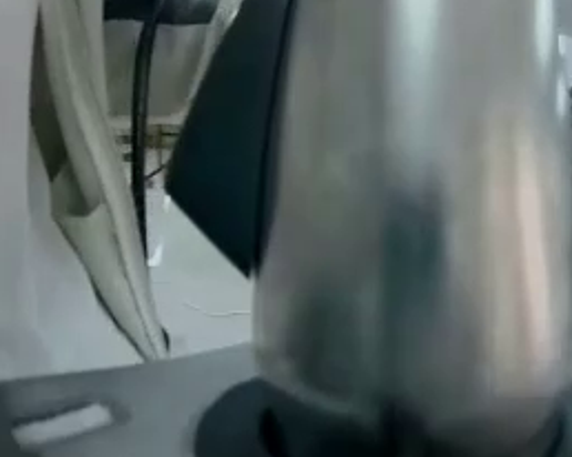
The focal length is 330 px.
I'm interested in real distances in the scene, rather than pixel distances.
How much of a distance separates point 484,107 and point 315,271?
0.139ft

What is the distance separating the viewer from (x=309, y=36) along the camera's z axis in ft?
0.203

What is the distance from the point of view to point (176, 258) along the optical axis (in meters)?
1.986

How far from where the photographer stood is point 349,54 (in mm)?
55

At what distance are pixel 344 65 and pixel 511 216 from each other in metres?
0.041

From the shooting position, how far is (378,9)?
51 millimetres

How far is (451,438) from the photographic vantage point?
54 millimetres

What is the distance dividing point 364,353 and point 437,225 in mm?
26

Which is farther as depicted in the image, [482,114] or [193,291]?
[193,291]

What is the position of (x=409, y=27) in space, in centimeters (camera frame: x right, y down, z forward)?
(2.0, -3.5, 4.9)

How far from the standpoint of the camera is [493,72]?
0.046m

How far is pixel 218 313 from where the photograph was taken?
5.163ft

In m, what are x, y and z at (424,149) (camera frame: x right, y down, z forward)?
(0.022, -0.012, 0.050)

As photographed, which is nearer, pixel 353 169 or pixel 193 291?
pixel 353 169

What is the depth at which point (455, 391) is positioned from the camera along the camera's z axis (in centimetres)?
5.2

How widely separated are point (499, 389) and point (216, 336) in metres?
1.489

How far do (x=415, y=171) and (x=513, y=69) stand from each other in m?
0.028

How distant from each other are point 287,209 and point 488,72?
0.046 metres

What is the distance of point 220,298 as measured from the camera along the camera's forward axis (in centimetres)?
167.8

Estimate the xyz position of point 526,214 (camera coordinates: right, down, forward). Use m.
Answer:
(0.041, -0.001, 0.048)
